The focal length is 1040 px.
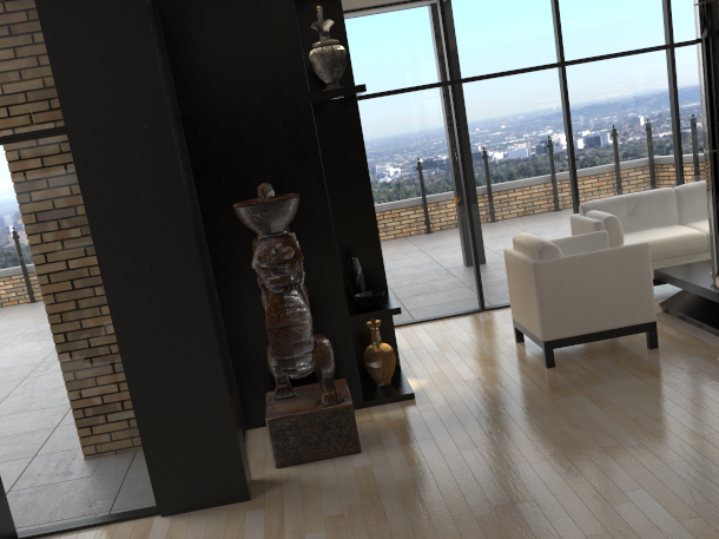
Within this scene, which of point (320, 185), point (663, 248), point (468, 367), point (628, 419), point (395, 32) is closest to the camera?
point (628, 419)

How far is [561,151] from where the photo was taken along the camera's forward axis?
376 inches

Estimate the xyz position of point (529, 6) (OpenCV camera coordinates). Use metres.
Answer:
(1.47, -2.23, 9.38)

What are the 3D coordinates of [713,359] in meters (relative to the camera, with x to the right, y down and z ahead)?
(2.32, 0.58, 6.74)

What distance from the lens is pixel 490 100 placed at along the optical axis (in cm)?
944

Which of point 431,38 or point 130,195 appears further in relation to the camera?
point 431,38

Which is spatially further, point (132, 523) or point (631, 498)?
point (132, 523)

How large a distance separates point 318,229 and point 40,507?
2470 millimetres

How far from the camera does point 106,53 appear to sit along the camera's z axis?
519 cm

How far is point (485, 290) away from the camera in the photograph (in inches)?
380

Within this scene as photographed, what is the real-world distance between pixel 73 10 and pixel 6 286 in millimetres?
1379

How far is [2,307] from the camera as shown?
539cm

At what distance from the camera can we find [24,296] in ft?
17.7

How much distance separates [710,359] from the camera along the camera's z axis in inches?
266

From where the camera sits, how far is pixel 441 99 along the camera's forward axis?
9.41 m

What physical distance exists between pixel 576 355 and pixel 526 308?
50cm

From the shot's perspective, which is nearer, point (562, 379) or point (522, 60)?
point (562, 379)

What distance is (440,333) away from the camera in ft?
29.5

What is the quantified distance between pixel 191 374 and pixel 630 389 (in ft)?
8.97

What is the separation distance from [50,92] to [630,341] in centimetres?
439

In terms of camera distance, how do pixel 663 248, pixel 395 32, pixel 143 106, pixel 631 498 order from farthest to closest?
pixel 395 32, pixel 663 248, pixel 143 106, pixel 631 498

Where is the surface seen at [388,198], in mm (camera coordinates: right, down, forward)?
(260, -616, 9476)

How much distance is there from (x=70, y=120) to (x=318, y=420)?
208 centimetres
